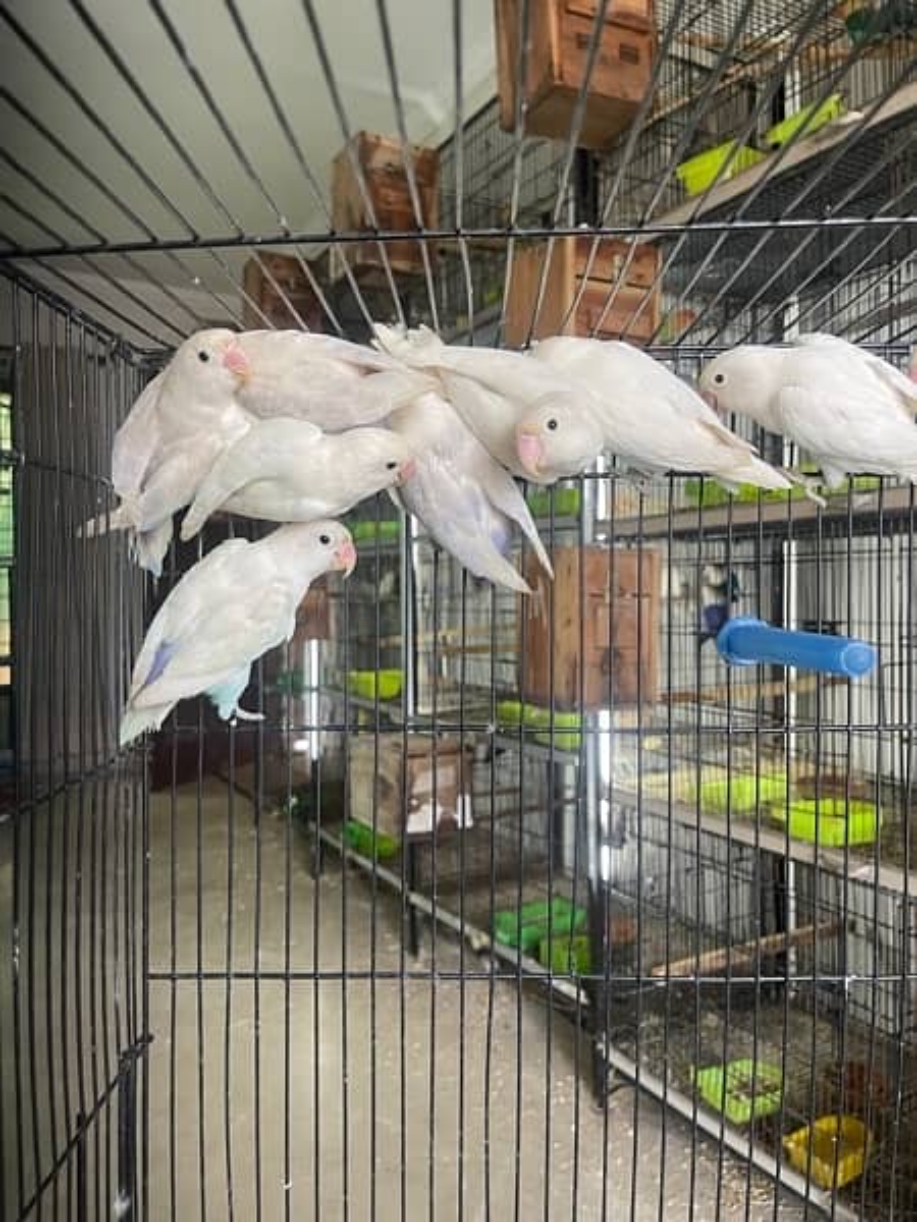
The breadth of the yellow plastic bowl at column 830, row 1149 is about 0.1 meters.
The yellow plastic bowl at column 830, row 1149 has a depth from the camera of 1.5 meters.
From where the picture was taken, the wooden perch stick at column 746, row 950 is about 1.7 meters away.
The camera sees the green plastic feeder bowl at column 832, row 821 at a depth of 1.5 meters.
